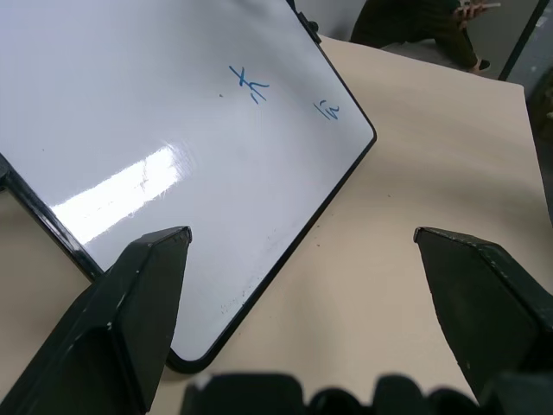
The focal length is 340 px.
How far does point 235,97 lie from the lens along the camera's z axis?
22.2 centimetres

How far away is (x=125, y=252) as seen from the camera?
7.5 centimetres

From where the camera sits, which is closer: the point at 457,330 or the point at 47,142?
the point at 457,330

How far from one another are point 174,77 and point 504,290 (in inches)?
7.40

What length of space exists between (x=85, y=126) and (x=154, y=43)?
0.243 feet

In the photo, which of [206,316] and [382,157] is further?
[382,157]

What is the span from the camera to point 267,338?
0.544ft

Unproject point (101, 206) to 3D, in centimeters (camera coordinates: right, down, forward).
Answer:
(-7.3, -0.1, 14.0)

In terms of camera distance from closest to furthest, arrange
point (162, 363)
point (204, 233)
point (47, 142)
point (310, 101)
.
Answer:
point (162, 363) < point (47, 142) < point (204, 233) < point (310, 101)

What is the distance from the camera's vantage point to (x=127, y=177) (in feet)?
0.499

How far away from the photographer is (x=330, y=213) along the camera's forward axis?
24.6 cm

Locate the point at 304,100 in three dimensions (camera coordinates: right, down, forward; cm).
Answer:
(2.3, -8.8, 27.5)

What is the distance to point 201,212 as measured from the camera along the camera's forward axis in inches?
6.79

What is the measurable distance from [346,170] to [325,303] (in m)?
0.128

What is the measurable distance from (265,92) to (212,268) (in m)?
0.141

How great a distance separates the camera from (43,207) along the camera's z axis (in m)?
0.127

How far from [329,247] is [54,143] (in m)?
0.158

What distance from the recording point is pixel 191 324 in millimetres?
148

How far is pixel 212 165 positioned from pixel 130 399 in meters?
0.138

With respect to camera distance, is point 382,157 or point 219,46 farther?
point 382,157

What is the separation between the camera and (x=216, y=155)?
0.194 m

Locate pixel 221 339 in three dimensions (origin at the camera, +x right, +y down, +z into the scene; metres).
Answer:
(-0.025, 0.059, 0.153)

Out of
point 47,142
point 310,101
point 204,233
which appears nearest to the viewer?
point 47,142
